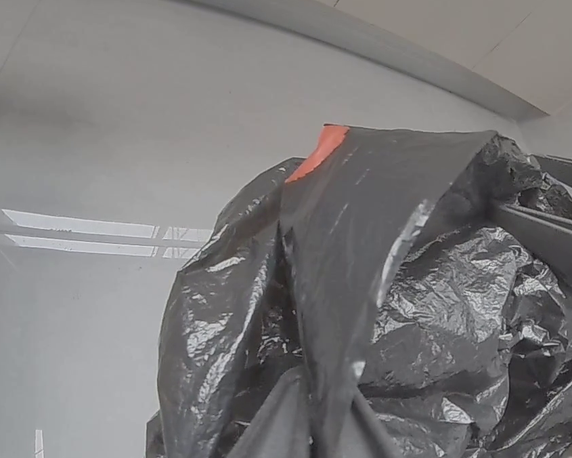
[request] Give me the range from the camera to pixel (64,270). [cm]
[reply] 32.2 centimeters
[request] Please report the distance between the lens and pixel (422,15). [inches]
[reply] 21.7 inches
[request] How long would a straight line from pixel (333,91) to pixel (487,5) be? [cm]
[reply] 35.1 centimeters
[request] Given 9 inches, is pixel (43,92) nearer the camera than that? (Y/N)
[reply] N
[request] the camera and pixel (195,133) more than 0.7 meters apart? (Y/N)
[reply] N
